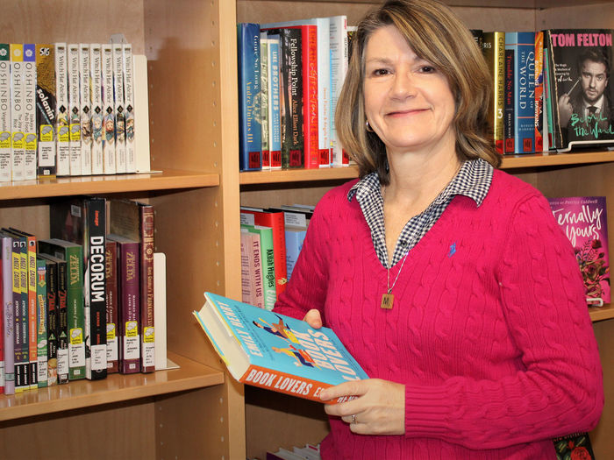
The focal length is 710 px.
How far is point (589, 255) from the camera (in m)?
1.862
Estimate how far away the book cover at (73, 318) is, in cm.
132.8
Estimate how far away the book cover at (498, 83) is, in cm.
172.1
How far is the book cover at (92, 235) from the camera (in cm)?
133.8
